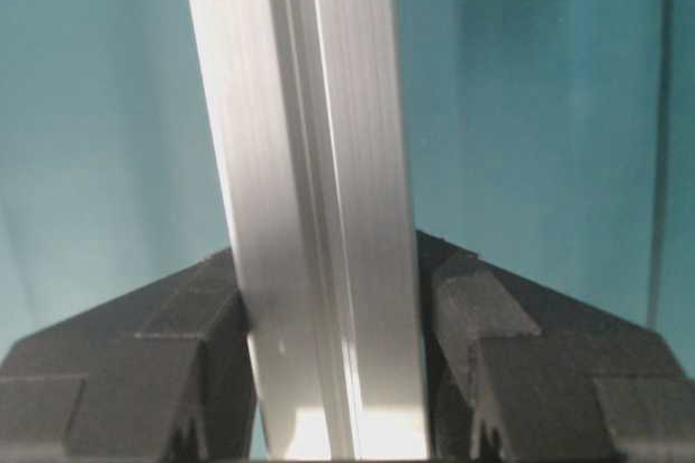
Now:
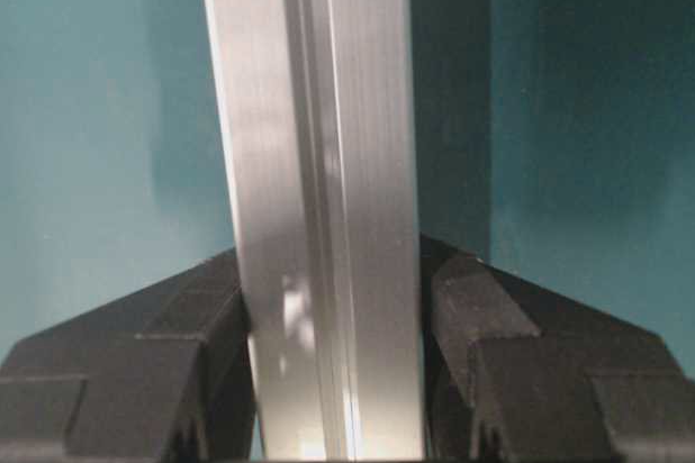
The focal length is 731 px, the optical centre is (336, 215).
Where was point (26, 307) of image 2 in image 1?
[145, 133]
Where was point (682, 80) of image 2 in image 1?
[466, 7]
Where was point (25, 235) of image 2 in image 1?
[145, 94]
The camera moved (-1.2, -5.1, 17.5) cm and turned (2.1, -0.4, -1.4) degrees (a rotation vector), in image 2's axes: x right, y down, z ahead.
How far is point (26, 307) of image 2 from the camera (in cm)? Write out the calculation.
In image 1: (145, 133)
Lens distortion: small
Corrected for the turn = (145, 133) rotated by (-2.1, 0.4, 1.4) degrees = (153, 156)
Shift in y = 156 - 307 = -151 px
Pixels from centre = 156 - 215 = -59 px
Depth = (focal length × move down - pixels from centre × move ahead) / shift = (731 × (-5.1) - (-59) × 17.5) / (-151) = (-3728.1 - (-1032.5)) / (-151) = -2695.6 / (-151) = 17.9 cm
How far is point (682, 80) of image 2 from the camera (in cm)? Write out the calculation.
In image 1: (466, 7)
Lens distortion: small
Corrected for the turn = (466, 7) rotated by (-2.1, 0.4, 1.4) degrees = (475, 39)
Shift in x = 475 - 682 = -207 px
Pixels from centre = 475 - 336 = 139 px
Depth = (focal length × move right - pixels from centre × move ahead) / shift = (731 × (-1.2) - 139 × 17.5) / (-207) = (-877.2 - 2432.5) / (-207) = -3309.7 / (-207) = 16.0 cm
